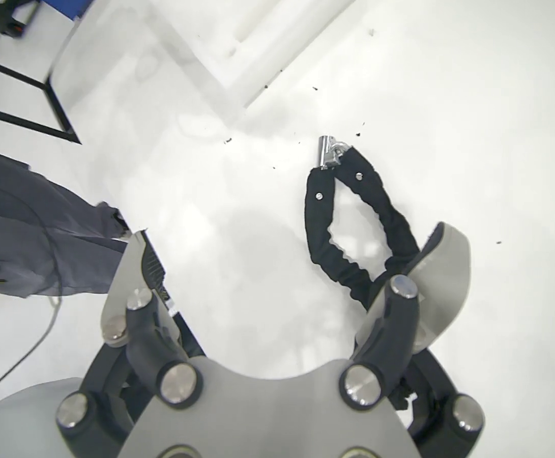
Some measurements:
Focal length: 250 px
1. Which is closer to the camera if you compare the white table at (x=497, y=109) and pixel (x=216, y=8)?
The white table at (x=497, y=109).
2. the depth at pixel (x=388, y=48)?
24.7 cm.
3. whats closer to the camera pixel (x=446, y=125) or pixel (x=263, y=294)
Pixel (x=446, y=125).
4. How far is pixel (x=414, y=186) from where the picture was taken?
23.8 cm.
